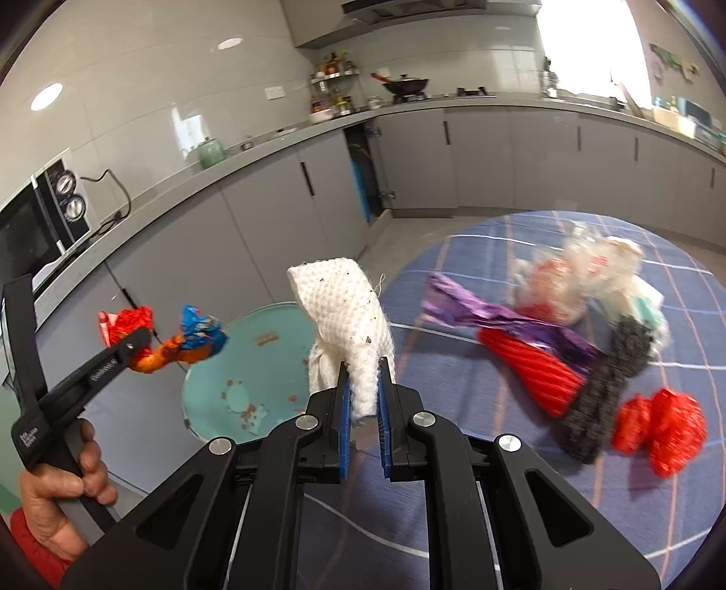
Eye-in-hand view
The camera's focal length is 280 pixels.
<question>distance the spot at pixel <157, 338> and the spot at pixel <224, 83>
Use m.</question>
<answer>~1.440 m</answer>
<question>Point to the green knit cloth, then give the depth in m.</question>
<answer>I'd need a view that shows the green knit cloth, and this one doesn't.</answer>
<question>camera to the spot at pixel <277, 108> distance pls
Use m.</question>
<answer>~1.500 m</answer>
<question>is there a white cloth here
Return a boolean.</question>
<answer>true</answer>
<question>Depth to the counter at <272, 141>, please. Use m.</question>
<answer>~0.818 m</answer>
